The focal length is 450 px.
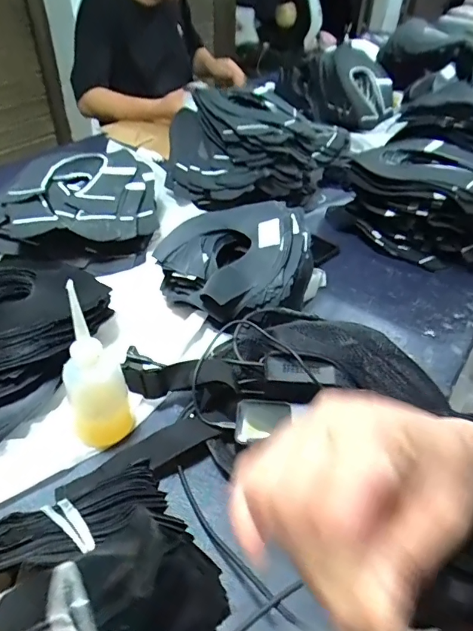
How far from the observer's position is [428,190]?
0.69 m

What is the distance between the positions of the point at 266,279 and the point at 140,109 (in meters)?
0.90

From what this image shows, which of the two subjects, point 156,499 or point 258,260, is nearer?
point 156,499

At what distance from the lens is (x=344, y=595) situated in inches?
5.31

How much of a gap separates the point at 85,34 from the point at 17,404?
1250 mm

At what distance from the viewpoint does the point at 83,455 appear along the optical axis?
477 mm

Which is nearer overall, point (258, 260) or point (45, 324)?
point (45, 324)

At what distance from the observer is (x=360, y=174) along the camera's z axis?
76.8cm

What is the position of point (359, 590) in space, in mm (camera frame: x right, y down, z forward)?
(37, 82, 134)

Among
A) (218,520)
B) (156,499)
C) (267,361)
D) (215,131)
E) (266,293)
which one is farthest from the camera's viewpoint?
(215,131)

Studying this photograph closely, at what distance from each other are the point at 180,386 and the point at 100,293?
0.18 metres

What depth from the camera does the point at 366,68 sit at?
1.34 m

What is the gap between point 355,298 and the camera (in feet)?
2.32

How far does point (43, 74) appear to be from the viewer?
2102mm

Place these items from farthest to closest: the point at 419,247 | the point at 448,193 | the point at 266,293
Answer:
the point at 419,247
the point at 448,193
the point at 266,293

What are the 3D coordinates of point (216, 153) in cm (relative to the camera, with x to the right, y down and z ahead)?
(-3.9, -31.3, 87.1)

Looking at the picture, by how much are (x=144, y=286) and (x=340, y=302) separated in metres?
0.30

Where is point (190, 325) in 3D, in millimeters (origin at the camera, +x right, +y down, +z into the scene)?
(-65, 15, 634)

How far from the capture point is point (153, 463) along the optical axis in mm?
464

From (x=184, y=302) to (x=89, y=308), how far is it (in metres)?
0.12

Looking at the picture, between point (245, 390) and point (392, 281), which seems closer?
point (245, 390)

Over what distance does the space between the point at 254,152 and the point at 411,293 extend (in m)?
0.38

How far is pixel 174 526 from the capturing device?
0.39 meters
